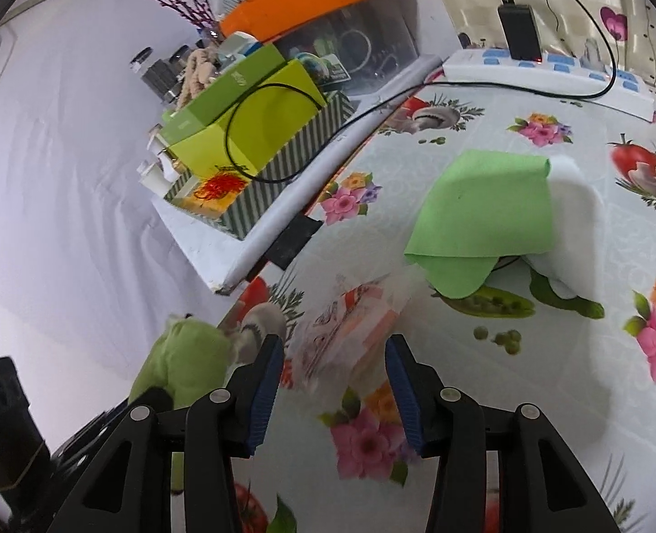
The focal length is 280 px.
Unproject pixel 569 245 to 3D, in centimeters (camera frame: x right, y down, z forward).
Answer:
(10.3, -1.0, 8.6)

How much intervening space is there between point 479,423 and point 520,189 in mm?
86

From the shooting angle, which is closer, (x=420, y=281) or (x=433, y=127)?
(x=420, y=281)

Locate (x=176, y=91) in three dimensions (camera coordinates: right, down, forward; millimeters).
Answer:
(-395, -456, 539)

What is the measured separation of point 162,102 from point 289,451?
86.7 centimetres

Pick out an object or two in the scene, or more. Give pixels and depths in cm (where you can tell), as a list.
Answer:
- white power strip (556, 77)
- smooth light green cloth (483, 213): 11.2 cm
- crumpled clear plastic bag (347, 326)

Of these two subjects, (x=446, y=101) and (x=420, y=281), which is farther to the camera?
(x=446, y=101)

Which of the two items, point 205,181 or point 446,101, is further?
point 205,181

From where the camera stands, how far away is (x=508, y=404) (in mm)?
93

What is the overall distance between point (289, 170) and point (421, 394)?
0.263 metres

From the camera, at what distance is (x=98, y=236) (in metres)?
0.666

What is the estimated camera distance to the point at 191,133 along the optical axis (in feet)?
0.963

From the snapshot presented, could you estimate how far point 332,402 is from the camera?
0.138 m

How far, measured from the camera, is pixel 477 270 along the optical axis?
0.126 metres

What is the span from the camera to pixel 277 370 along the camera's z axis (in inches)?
4.03

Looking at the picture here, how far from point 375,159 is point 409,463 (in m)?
0.229

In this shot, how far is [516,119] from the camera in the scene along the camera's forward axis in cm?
17.6

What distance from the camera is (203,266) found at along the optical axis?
294 mm
